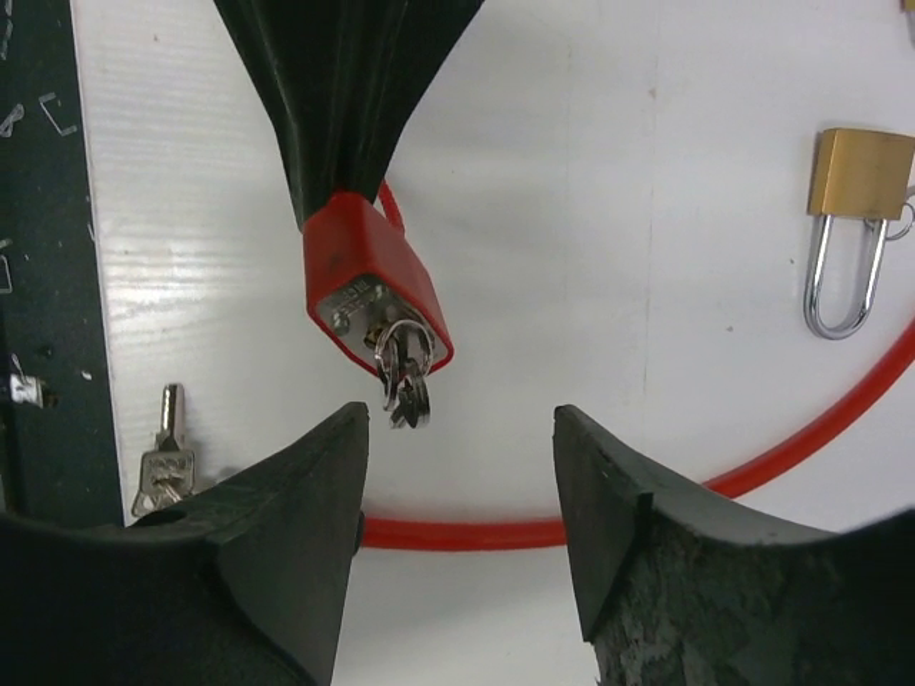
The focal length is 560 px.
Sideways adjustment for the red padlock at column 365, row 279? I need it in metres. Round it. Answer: Left 0.02m.
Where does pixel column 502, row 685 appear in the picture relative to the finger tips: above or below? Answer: Below.
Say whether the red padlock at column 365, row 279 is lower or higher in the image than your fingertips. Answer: Higher.
